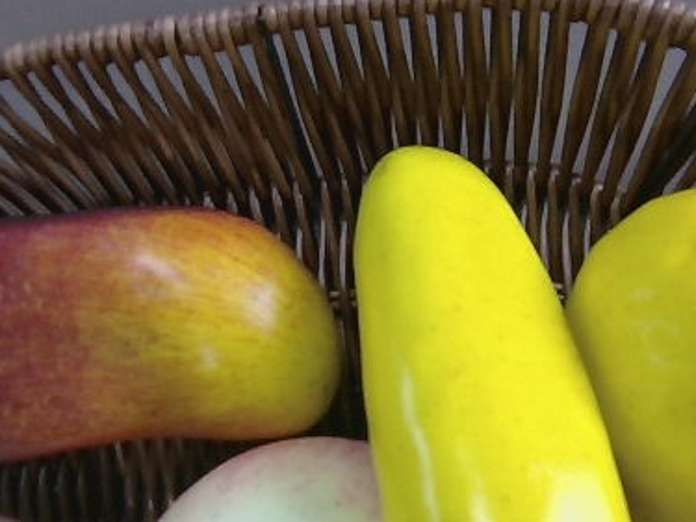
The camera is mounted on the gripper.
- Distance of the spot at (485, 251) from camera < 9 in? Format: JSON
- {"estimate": true}
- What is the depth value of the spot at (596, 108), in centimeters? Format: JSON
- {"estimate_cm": 19.9}
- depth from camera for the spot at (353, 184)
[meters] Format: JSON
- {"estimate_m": 0.226}
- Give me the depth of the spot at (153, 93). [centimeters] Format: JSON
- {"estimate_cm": 22.0}
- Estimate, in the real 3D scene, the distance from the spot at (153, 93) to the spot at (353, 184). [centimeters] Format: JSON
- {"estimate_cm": 5.4}
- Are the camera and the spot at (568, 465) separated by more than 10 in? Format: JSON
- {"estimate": false}
